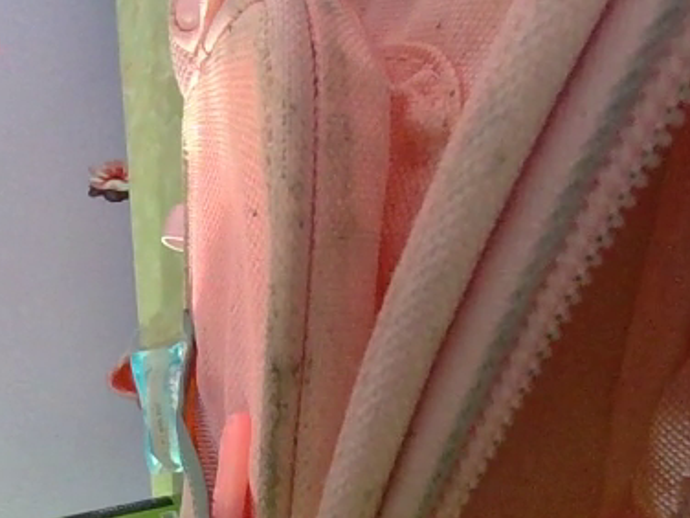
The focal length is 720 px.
- dist the spot at (489, 406) to the bag at (478, 155)? Reply in plain English.
- approx 22 millimetres
- how far away is the bag at (478, 155) from the camera in this shot
Reply in plain English.
- The bag at (478, 155) sits about 63 millimetres away.
- How far away from the viewer does the spot at (300, 517) sit? Reply in plain English.
- Its depth is about 75 millimetres.
- I'd like the distance from the camera to the spot at (489, 406). Reply in plain English.
- The spot at (489, 406) sits about 65 millimetres away.
- Quick one: depth of the spot at (342, 243)? Reply in plain English.
- Approximately 80 millimetres.
- I'm trying to tell which is farther from the camera, the spot at (140, 4) or the spot at (419, 252). Reply in plain English.
- Farther: the spot at (140, 4)
